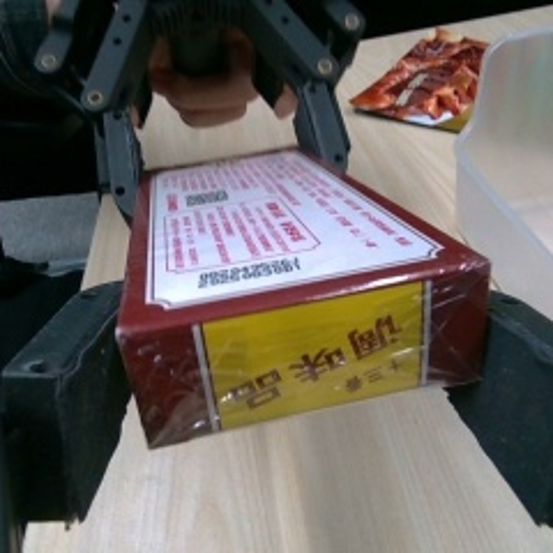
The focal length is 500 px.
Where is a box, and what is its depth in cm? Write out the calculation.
Location: (305, 305)
Edges: (120, 317), (461, 245)
Size in pixels = sqrt((461 - 120)^2 + (317 - 245)^2) = 349 px
Physical size ≈ 5.4 cm
Depth = focal length * physical size / size in pixels = 500 * 5.4 / 349 = 7.7 cm
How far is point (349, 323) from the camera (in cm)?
7.4
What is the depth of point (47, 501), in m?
0.068
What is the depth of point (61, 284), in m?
0.403
